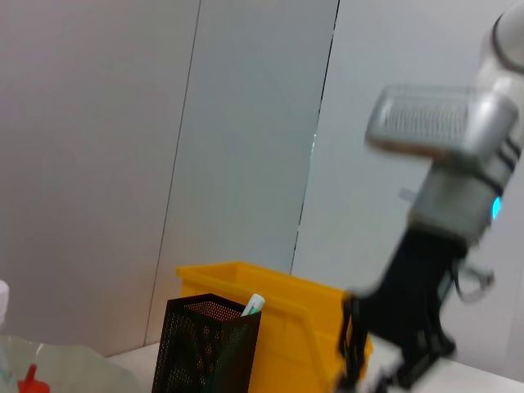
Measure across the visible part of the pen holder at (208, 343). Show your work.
True size: about 9.7 cm
Opposite edges: (161, 340), (254, 355)
Size in the image = sqrt((254 - 161)^2 + (355 - 340)^2) = 94 px
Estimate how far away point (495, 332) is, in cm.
84.6
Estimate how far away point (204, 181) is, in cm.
71.9
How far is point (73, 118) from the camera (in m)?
0.514
